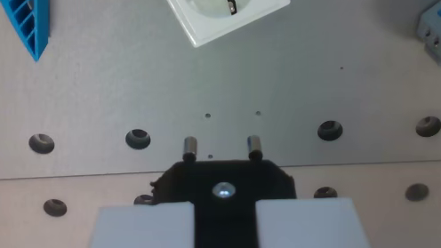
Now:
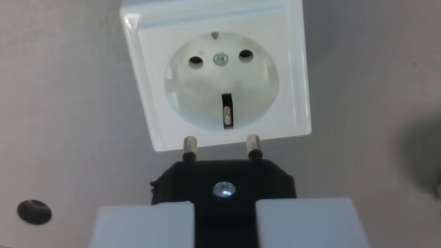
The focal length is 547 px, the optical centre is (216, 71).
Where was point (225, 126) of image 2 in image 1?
[232, 13]
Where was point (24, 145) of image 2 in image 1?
[116, 89]
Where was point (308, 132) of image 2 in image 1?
[288, 2]
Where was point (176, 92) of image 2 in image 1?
[193, 1]
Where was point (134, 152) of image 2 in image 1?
[190, 72]
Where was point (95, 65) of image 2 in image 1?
[145, 15]
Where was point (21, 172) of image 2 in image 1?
[120, 111]
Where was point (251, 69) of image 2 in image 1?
out of view
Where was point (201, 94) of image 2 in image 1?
[213, 1]
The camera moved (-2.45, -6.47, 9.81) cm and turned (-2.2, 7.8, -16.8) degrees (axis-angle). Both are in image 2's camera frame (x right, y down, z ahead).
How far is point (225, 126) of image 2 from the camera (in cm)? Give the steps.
Same point in image 1: (232, 13)
Lens distortion: small
With the camera's turn undone = (232, 13) rotated by (2.2, -7.8, 16.8) degrees = (178, -12)
Shift in y = -12 - 126 = -138 px
Pixels from centre = -12 - 71 = -83 px
Depth = (focal length * move down - pixels from centre * move ahead) / shift = (547 * (-6.47) - (-83) * 9.81) / (-138) = (-3539.09 - (-814.23)) / (-138) = -2724.86 / (-138) = 19.7 cm
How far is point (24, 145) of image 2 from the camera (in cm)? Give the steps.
Same point in image 1: (116, 89)
Lens distortion: small
With the camera's turn undone = (116, 89) rotated by (2.2, -7.8, 16.8) degrees = (40, 27)
Shift in y = 27 - 145 = -118 px
Pixels from centre = 27 - 71 = -44 px
Depth = (focal length * move down - pixels from centre * move ahead) / shift = (547 * (-6.47) - (-44) * 9.81) / (-118) = (-3539.09 - (-431.64)) / (-118) = -3107.45 / (-118) = 26.3 cm
